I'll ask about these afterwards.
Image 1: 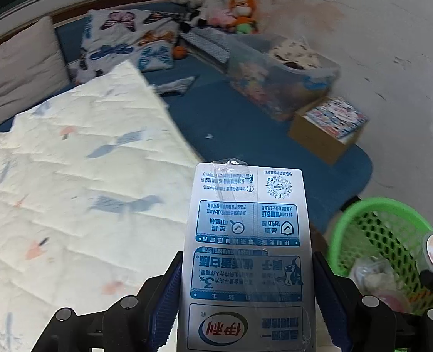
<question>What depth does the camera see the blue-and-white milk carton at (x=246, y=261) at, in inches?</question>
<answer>4.1</answer>
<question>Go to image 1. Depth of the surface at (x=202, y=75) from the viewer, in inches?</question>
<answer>45.4</answer>
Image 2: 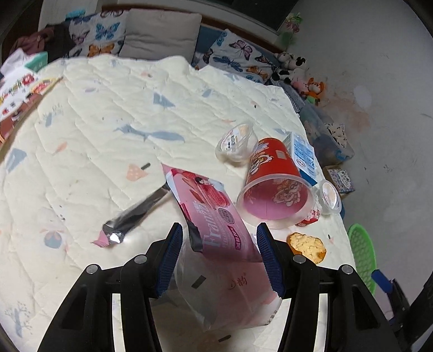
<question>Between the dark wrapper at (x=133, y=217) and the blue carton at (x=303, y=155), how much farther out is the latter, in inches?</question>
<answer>5.7</answer>
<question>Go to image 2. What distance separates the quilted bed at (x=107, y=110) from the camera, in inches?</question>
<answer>8.8</answer>
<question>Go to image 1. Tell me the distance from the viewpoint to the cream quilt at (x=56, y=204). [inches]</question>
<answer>9.7</answer>
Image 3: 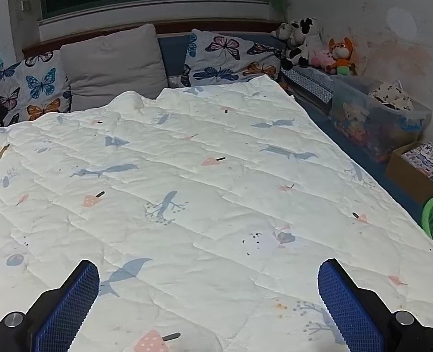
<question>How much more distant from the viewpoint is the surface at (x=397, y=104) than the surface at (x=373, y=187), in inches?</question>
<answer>21.7</answer>
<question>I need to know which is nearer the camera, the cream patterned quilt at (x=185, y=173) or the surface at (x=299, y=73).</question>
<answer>cream patterned quilt at (x=185, y=173)</answer>
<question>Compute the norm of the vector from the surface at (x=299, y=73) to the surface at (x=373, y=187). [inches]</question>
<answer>54.5</answer>
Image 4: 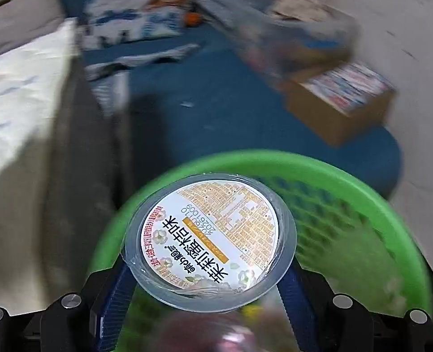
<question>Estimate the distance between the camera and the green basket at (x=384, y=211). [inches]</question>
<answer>8.6</answer>
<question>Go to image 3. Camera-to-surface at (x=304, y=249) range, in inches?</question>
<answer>10.6</answer>
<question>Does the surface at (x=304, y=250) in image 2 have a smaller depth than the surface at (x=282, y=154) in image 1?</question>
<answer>yep</answer>
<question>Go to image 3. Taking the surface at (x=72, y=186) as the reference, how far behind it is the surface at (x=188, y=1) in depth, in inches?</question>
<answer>64.6</answer>
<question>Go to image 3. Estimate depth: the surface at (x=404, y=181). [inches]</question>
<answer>32.6</answer>
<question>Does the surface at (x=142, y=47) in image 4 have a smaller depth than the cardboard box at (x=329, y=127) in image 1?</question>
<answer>nope</answer>
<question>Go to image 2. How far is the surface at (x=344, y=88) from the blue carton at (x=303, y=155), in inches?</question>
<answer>48.9</answer>
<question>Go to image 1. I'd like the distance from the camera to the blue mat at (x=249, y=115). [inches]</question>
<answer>35.9</answer>
